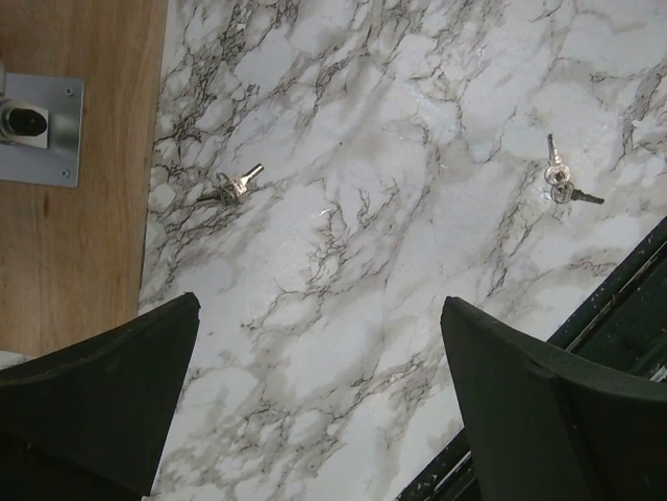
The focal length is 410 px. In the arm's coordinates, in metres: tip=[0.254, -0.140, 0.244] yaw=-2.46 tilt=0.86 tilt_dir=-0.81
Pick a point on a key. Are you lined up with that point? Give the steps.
Key: at (564, 192)
Where the gripper would land if lowered straight down: (353, 270)
Gap right in the picture: about 0.186 m
Gap up in the picture: about 0.068 m
Picture right, in the arm's axes = (cos(yaw), sin(yaw)) = (cos(-2.46), sin(-2.46)) = (-0.777, -0.630)
Picture up, in the arm's axes = (-sin(yaw), cos(yaw)) = (0.630, -0.777)
Move = gap right * picture right + gap up * picture up = 0.186 * (-0.777, -0.630) + 0.068 * (0.630, -0.777) = (-0.102, -0.170) m
Target = tip + move = (0.254, -0.140) + (-0.102, -0.170) = (0.152, -0.310) m
Distance to move = sqrt((-0.102)^2 + (-0.170)^2) = 0.198 m
Lined up (within 0.02 m)? 0.198 >= 0.02, so no
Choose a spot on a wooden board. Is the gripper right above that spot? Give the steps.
Wooden board: at (70, 242)
Where the gripper would land if lowered straight down: (353, 270)
Gap right in the picture: about -0.273 m
Gap up in the picture: about 0.027 m
Picture right, in the arm's axes = (cos(yaw), sin(yaw)) = (cos(-2.46), sin(-2.46)) = (-0.777, -0.630)
Picture up, in the arm's axes = (-sin(yaw), cos(yaw)) = (0.630, -0.777)
Move = gap right * picture right + gap up * picture up = -0.273 * (-0.777, -0.630) + 0.027 * (0.630, -0.777) = (0.229, 0.151) m
Target = tip + move = (0.254, -0.140) + (0.229, 0.151) = (0.483, 0.011) m
Distance to move = sqrt(0.229^2 + 0.151^2) = 0.274 m
Lined up (within 0.02 m)? 0.274 >= 0.02, so no
